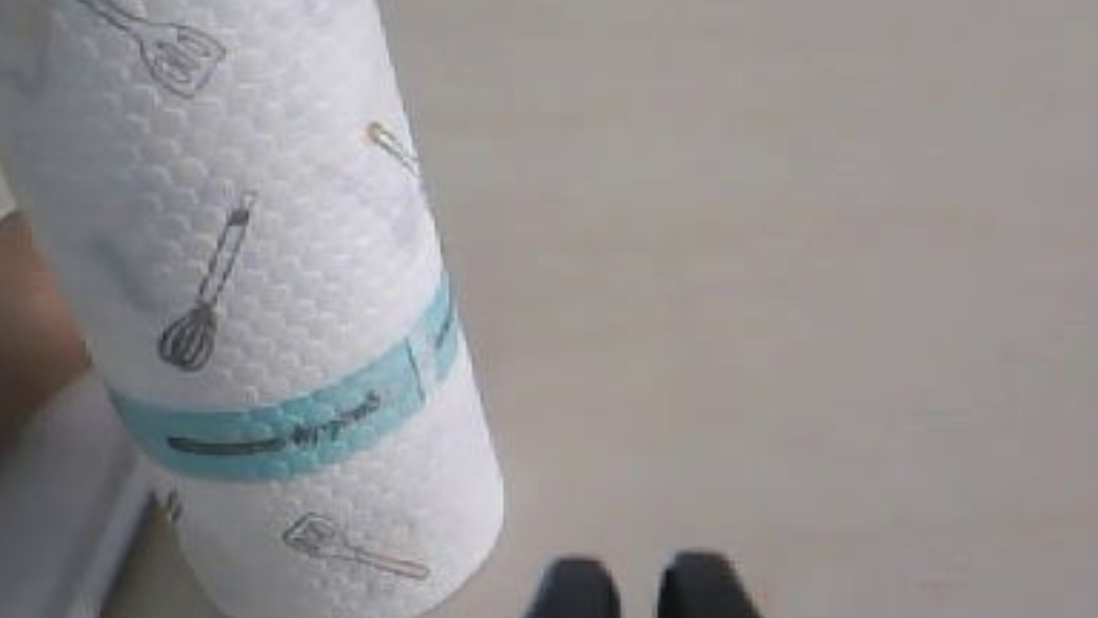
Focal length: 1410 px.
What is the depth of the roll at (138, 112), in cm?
27.0
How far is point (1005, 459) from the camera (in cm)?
37.4
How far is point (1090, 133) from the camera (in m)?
0.502
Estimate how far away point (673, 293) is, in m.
0.449
